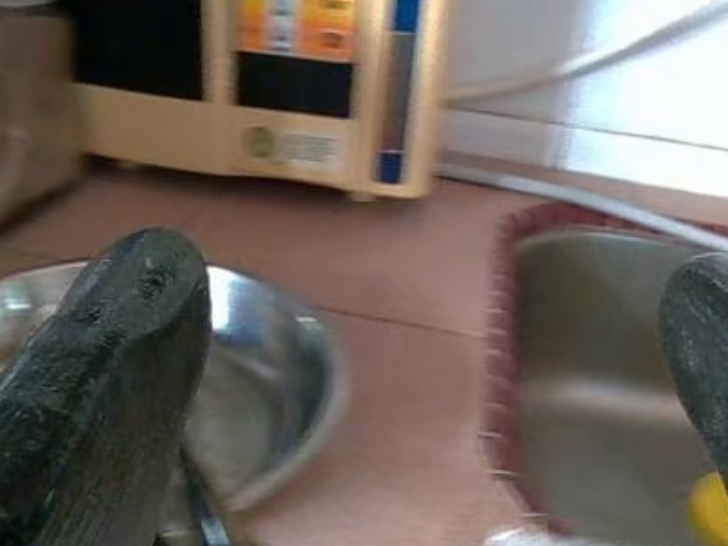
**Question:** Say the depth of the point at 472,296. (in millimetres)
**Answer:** Roughly 392 mm.

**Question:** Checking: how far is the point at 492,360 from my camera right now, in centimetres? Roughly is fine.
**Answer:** 34 cm, roughly.

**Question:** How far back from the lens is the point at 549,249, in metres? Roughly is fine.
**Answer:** That's 0.50 m.

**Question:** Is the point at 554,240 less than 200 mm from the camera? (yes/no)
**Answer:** No.

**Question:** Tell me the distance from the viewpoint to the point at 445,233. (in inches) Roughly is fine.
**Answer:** Roughly 18 in.

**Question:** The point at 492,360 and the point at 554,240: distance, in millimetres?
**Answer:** Roughly 183 mm in a straight line.

